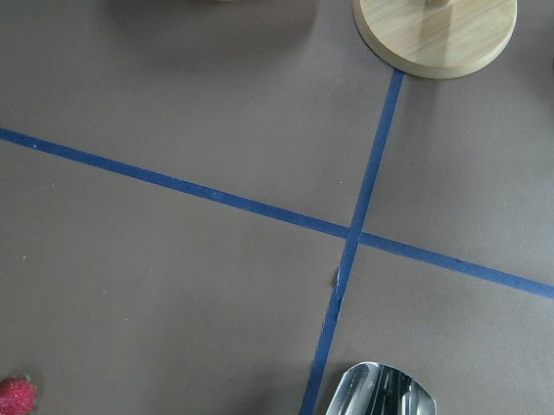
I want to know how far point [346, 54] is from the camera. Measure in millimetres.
Approximately 416 millimetres.
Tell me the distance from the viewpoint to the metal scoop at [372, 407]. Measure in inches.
Approximately 13.2 inches.
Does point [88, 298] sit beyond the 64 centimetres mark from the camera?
No.
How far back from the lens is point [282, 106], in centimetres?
Approximately 40.6 centimetres.
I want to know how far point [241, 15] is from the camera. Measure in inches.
Approximately 16.8 inches.
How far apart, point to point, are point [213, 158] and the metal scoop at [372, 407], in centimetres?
Approximately 23.9 centimetres.
